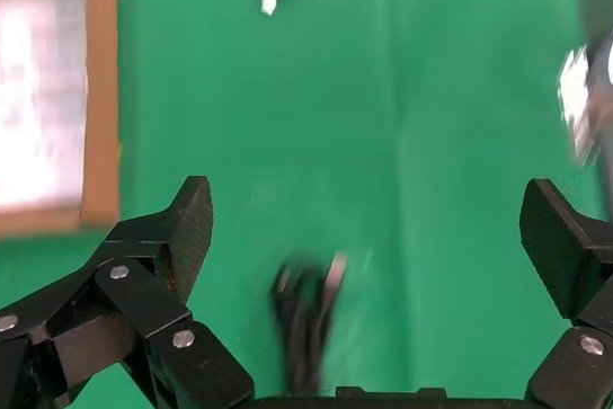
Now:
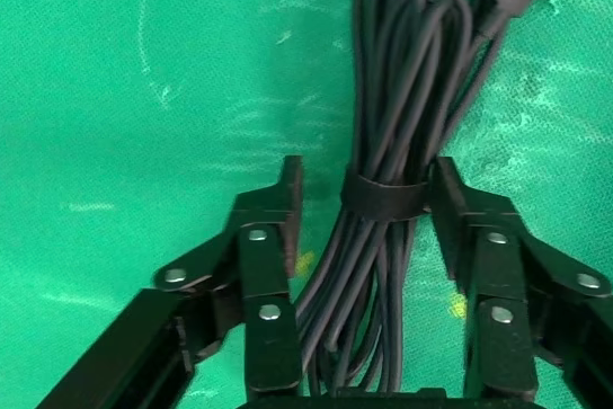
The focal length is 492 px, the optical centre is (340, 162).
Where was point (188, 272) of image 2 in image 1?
on the gripper
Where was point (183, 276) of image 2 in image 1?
on the gripper
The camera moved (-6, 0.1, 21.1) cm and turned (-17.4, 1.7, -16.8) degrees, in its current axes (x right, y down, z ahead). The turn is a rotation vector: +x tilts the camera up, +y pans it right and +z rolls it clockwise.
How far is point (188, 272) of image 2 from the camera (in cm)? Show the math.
Match in image 1: it moves with the camera, so can't triangulate
Estimated depth ≈ 10.8 cm
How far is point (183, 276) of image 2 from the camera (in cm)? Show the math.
Match in image 1: it moves with the camera, so can't triangulate
Estimated depth ≈ 10.6 cm
